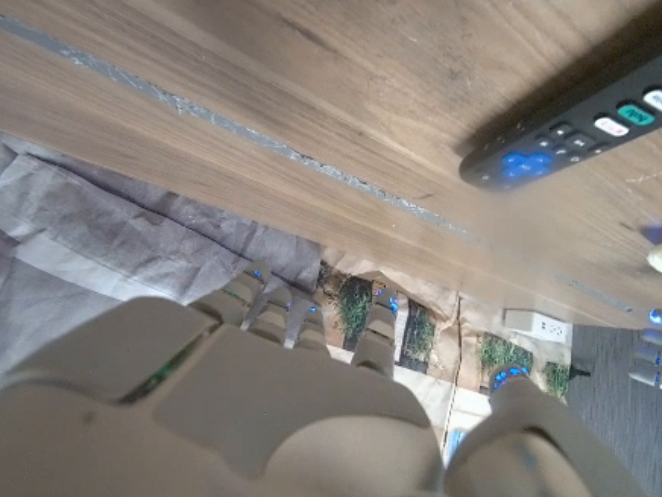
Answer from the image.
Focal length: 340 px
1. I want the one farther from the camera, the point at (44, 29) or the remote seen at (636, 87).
Probably the point at (44, 29).
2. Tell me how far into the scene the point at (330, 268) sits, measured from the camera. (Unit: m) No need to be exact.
The camera is 0.58 m from the point at (330, 268).
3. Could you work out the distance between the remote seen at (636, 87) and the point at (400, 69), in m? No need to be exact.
Looks like 0.10 m.
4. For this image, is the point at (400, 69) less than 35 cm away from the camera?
Yes.
